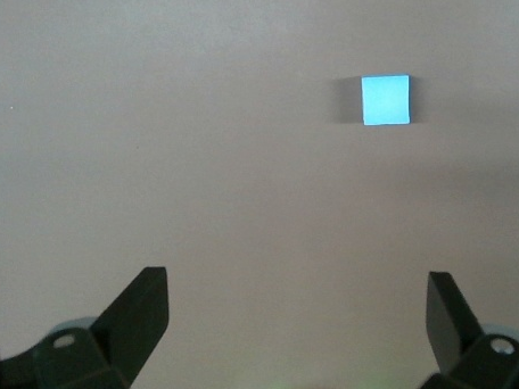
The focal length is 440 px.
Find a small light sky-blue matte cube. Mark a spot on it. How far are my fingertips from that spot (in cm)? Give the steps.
Where the fingertips would meet: at (297, 296), depth ≈ 16.4 cm
Small light sky-blue matte cube: at (384, 91), depth ≈ 56.1 cm
Forward = object depth − fingertip depth = 56.1 − 16.4 = 39.7 cm
Right of the fingertips ≈ 8.5 cm
Down from the fingertips ≈ -11.1 cm
Total distance = √(forward² + right² + down²) = √(39.7² + 8.5² + (-11.1)²) = 42.1 cm
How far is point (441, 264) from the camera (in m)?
0.660
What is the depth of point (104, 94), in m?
0.645
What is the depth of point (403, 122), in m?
0.566
